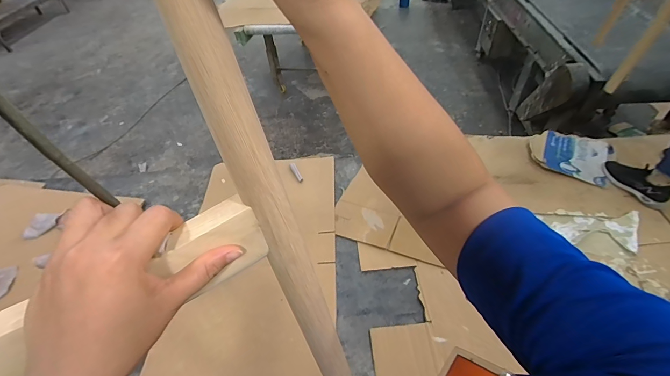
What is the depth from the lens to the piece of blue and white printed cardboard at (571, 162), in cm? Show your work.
Edges: (529, 139), (604, 164)
Physical size across the line of sight ≈ 31.7 cm
Size in pixels = √((604 − 529)² + (164 − 139)²) = 79 px
Focal length ≈ 330 px
Distance from the camera = focal length × physical size / size in pixels = 330 × 31.7 / 79 = 132.4 cm
